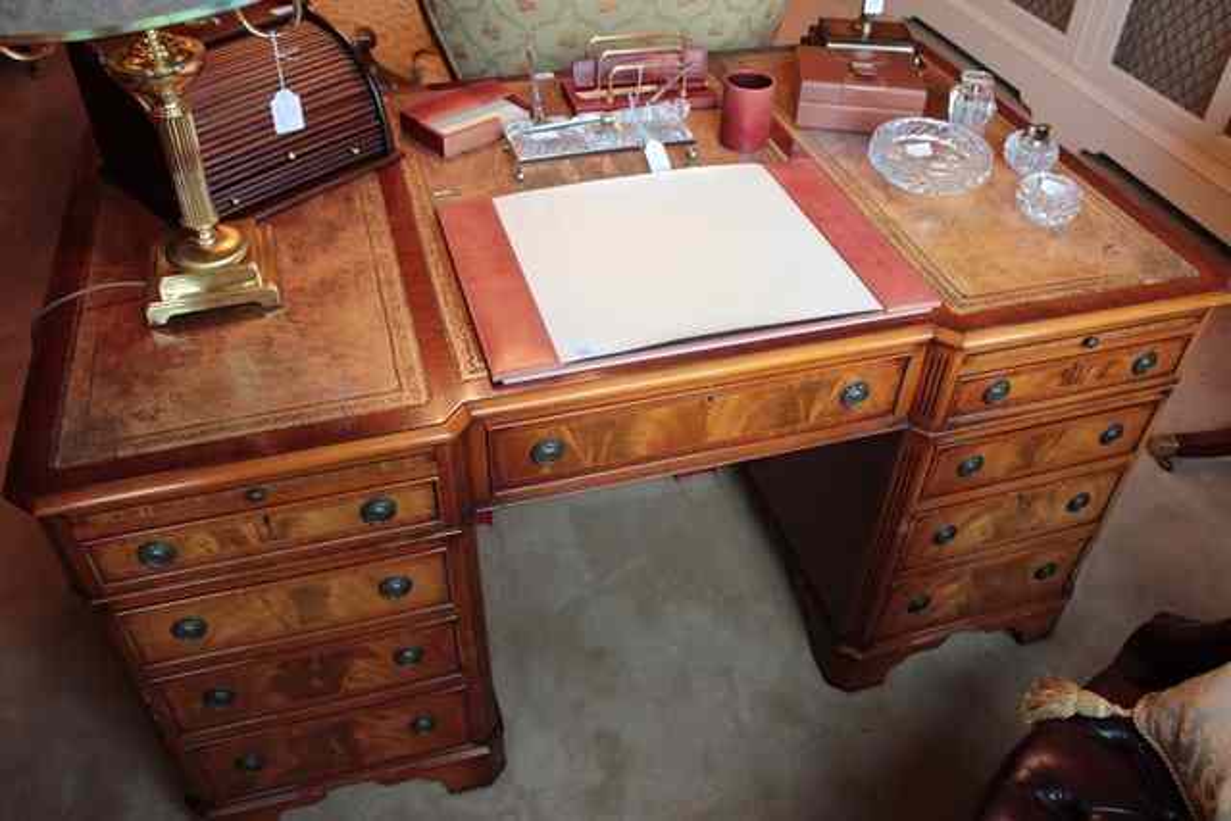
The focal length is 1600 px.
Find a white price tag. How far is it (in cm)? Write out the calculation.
Position in the image: (285, 99)
Endpoints: (272, 31), (291, 133)
Apparent span = sqrt((291 - 272)**2 + (133 - 31)**2) = 104 px
Actual span ~ 13.3 cm
Distance from the camera = focal length * actual span / apparent span = 1600 * 13.3 / 104 = 204.6 cm
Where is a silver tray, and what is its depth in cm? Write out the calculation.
Position in the image: (601, 133)
Endpoints: (510, 145), (685, 122)
Apparent span = sqrt((685 - 510)**2 + (145 - 122)**2) = 177 px
Actual span ~ 25.8 cm
Distance from the camera = focal length * actual span / apparent span = 1600 * 25.8 / 177 = 233.2 cm
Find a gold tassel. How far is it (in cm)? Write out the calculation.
Position in the image: (1064, 702)
Endpoints: (1022, 698), (1131, 714)
Apparent span = sqrt((1131 - 1022)**2 + (714 - 698)**2) = 110 px
Actual span ~ 13.6 cm
Distance from the camera = focal length * actual span / apparent span = 1600 * 13.6 / 110 = 197.8 cm
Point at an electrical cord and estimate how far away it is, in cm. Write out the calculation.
Position in the image: (79, 295)
Endpoints: (31, 320), (143, 279)
Apparent span = sqrt((143 - 31)**2 + (320 - 279)**2) = 119 px
Actual span ~ 15.0 cm
Distance from the camera = focal length * actual span / apparent span = 1600 * 15.0 / 119 = 201.7 cm
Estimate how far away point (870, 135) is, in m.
2.375
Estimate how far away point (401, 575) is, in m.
2.043
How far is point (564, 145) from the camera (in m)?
2.308
